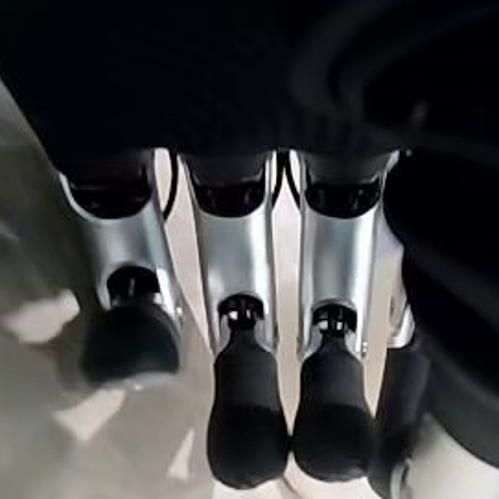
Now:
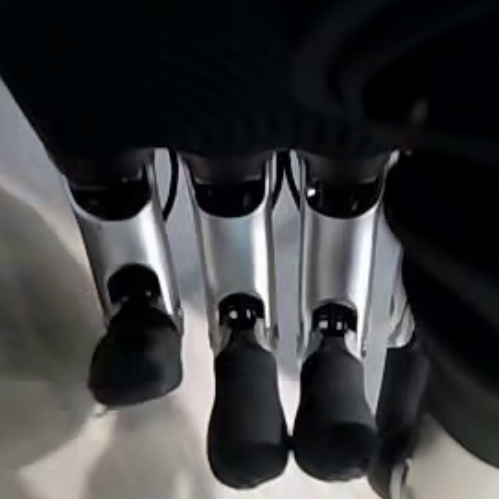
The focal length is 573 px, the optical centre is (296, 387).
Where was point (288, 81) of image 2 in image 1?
on the gripper
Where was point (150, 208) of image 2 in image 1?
on the gripper
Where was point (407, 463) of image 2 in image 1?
on the gripper
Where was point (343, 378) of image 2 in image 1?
on the gripper
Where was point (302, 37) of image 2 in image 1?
on the gripper
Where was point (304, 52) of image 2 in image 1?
on the gripper
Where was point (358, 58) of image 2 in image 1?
on the gripper
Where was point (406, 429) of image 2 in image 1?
on the gripper
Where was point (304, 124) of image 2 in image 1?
on the gripper
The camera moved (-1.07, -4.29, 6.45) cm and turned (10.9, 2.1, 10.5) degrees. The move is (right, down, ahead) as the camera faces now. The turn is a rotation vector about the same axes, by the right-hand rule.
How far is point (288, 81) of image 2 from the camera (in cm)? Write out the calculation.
In image 1: it moves with the camera, so can't triangulate
Depth ≈ 6.7 cm
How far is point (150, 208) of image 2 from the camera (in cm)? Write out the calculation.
In image 1: it moves with the camera, so can't triangulate
Depth ≈ 13.8 cm
